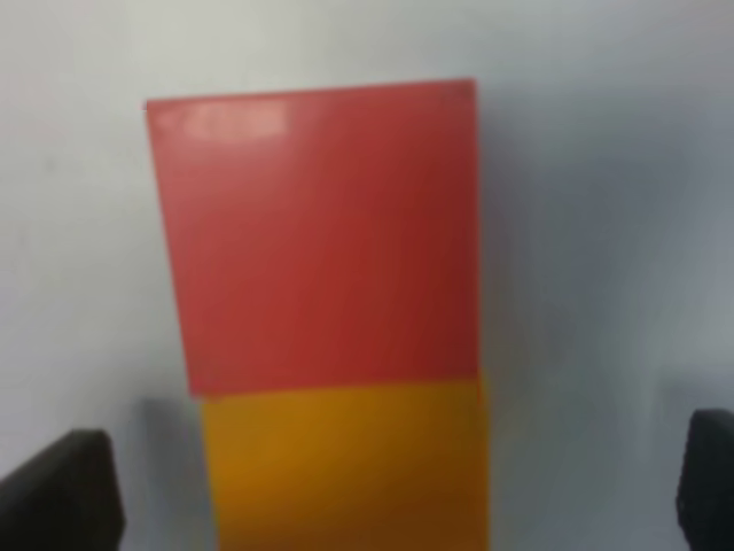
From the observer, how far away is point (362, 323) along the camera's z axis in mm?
103

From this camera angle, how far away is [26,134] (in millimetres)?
132

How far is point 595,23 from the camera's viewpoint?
0.129 m

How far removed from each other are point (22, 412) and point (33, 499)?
0.060 meters

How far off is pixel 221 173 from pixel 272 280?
0.017 metres

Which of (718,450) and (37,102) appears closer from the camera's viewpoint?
(718,450)

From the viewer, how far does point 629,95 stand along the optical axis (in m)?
0.133

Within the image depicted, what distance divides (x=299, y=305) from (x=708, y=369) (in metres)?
0.095

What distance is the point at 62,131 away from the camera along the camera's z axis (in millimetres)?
132

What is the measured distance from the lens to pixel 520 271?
5.60 inches

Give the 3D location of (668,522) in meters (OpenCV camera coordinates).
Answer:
(0.067, 0.055, 0.159)

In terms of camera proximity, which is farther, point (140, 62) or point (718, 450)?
point (140, 62)

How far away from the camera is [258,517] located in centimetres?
11.3

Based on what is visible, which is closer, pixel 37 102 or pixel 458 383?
pixel 458 383

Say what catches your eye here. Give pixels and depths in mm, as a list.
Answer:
- red block (321, 241): 100 mm
- orange block (344, 471): 110 mm

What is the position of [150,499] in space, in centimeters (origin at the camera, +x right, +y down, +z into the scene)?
(-4.8, 4.9, 15.3)

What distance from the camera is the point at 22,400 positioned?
0.479ft
